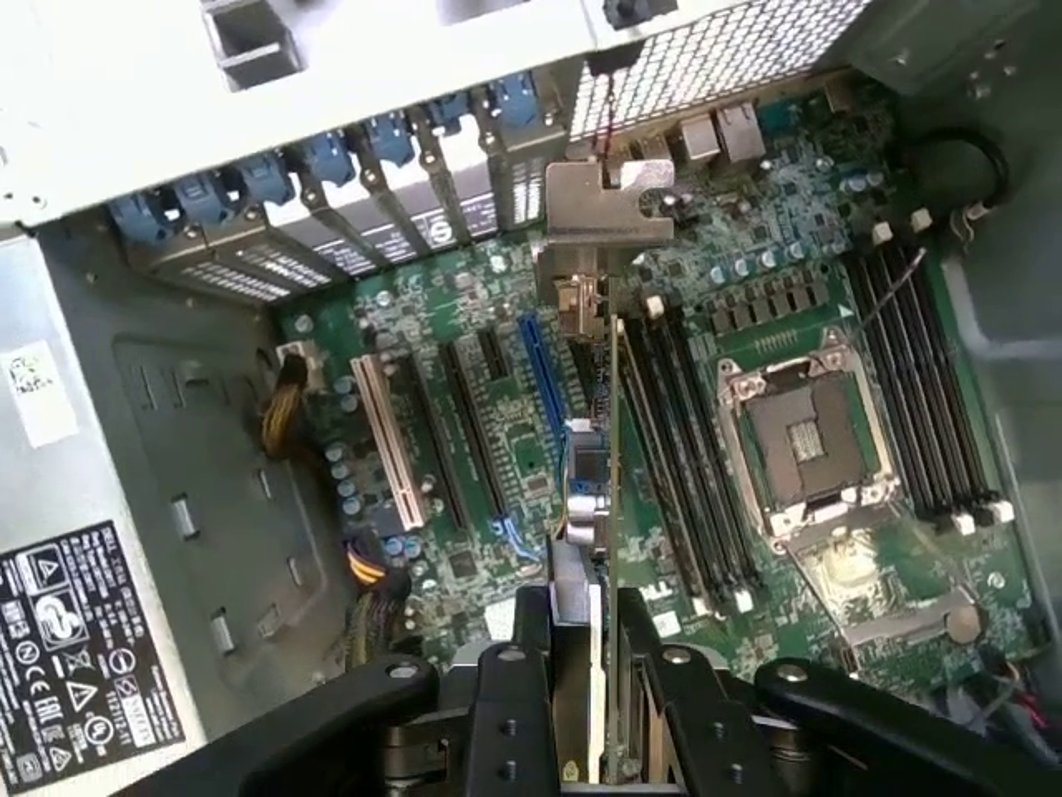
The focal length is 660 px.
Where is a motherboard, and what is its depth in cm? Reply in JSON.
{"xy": [817, 510], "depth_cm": 32.1}
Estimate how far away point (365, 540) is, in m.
0.319
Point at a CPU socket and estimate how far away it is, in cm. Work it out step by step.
Position in the image: (798, 419)
Edges: (781, 362), (829, 519)
Size in the image = √((829 − 781)² + (519 − 362)²) = 164 px
Actual size ≈ 8.1 cm
Depth = focal length × actual size / size in the image = 660 × 8.1 / 164 = 32.6 cm
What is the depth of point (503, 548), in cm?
32.5
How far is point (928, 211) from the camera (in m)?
0.319
